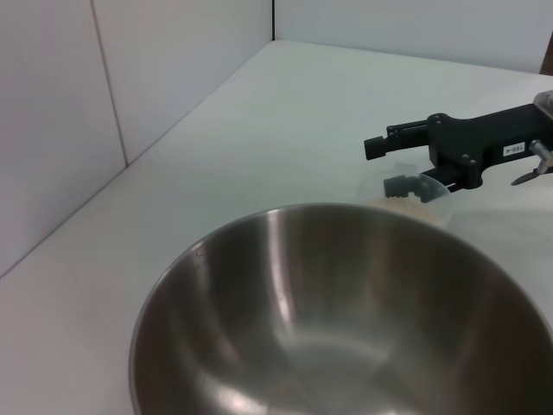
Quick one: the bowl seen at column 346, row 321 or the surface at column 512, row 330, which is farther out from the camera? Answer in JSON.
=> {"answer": "bowl seen at column 346, row 321"}
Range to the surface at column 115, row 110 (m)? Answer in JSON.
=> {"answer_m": 0.530}
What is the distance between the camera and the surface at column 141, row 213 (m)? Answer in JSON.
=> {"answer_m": 0.507}
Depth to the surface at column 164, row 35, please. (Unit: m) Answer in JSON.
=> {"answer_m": 0.578}
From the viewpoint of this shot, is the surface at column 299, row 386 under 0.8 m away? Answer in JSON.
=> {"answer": true}
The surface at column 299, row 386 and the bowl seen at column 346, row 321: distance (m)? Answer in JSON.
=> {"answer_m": 0.063}
